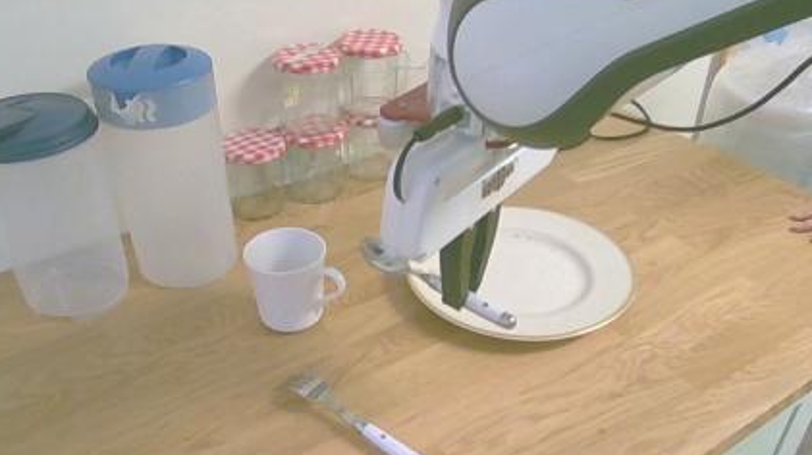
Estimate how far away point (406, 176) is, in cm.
49.4
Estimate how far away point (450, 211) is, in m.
0.53
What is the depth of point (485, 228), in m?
0.61
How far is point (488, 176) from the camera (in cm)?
55.7
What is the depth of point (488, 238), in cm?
62.2
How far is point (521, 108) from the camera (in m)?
0.38
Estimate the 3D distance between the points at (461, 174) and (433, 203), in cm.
3.8
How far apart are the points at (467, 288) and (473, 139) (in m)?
0.15
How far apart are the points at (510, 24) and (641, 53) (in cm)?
6.2
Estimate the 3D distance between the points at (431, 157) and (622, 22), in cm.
18.2
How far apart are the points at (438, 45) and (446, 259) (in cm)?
18.1
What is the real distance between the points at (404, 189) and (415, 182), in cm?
0.9
